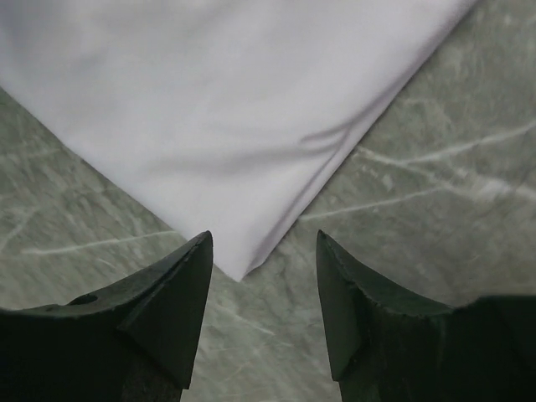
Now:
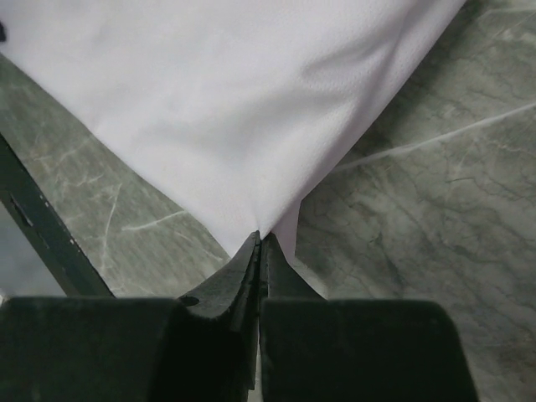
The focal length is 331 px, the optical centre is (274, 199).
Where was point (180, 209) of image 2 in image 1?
[111, 237]
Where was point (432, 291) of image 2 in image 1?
[312, 307]
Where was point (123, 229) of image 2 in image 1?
[24, 251]
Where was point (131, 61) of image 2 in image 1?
[101, 112]
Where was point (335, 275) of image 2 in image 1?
[247, 298]
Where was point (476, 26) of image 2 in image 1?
[351, 160]
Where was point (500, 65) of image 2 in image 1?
[359, 182]
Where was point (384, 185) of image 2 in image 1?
[291, 237]
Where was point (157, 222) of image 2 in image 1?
[77, 248]
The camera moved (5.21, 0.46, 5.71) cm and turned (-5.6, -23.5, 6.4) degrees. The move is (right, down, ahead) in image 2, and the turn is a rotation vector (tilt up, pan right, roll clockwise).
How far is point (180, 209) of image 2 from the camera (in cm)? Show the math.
Same point in image 1: (111, 237)
Lens distortion: small
With the camera's turn undone = (111, 237) rotated by (5.6, 23.5, -6.4) degrees = (262, 211)
Shift in x = 262 - 180 = 82 px
Pixels from centre = 262 - 274 = -12 px
Depth = (focal length * move right - pixels from centre * move ahead) / shift = (331 * 5.21 - (-12) * 5.71) / 82 = (1724.51 - (-68.52)) / 82 = 1793.03 / 82 = 21.9 cm
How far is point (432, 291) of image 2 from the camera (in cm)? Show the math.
Same point in image 1: (312, 307)
Lens distortion: small
With the camera's turn undone = (312, 307) rotated by (5.6, 23.5, -6.4) degrees = (474, 272)
Shift in x = 474 - 432 = 42 px
Pixels from centre = 474 - 274 = 200 px
Depth = (focal length * move right - pixels from centre * move ahead) / shift = (331 * 5.21 - 200 * 5.71) / 42 = (1724.51 - 1142) / 42 = 582.51 / 42 = 13.9 cm
